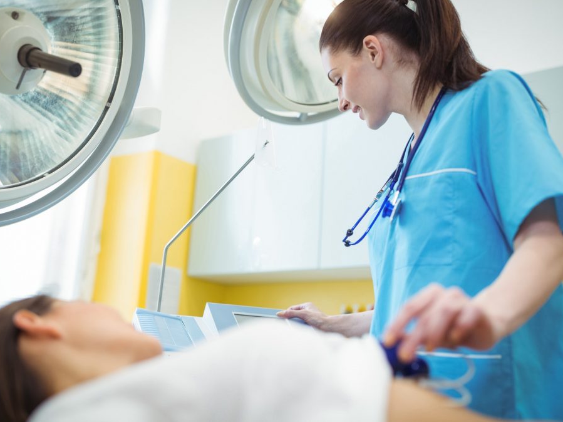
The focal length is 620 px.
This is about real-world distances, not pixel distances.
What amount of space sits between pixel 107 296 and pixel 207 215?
0.70m

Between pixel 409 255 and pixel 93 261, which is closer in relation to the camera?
pixel 409 255

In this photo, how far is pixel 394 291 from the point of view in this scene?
102 cm

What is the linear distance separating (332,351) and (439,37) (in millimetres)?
693

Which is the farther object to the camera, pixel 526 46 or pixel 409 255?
pixel 526 46

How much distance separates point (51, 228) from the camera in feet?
10.8

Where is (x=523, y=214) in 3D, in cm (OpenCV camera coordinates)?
(33, 0, 84)

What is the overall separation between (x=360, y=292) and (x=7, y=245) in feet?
5.88

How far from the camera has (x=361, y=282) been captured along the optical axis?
3.26 m

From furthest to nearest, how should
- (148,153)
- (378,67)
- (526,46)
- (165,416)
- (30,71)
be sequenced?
(148,153) > (526,46) > (378,67) > (30,71) > (165,416)

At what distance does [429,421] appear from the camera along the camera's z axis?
55cm

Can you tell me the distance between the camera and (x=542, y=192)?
0.83 metres

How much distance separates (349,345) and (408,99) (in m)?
0.67

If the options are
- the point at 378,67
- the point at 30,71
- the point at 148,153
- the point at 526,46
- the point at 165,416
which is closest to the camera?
the point at 165,416

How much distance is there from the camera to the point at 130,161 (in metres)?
3.56

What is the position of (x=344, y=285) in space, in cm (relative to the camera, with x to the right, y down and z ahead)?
(33, 39, 332)

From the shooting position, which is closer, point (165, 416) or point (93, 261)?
point (165, 416)

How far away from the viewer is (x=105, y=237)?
11.6 ft

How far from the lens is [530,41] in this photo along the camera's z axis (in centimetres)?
294

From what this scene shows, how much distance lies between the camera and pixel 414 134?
3.88 ft

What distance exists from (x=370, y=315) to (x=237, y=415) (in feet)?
2.64

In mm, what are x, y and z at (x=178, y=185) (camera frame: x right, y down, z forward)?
(-586, -144, 3537)

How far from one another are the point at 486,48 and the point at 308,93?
2.05m
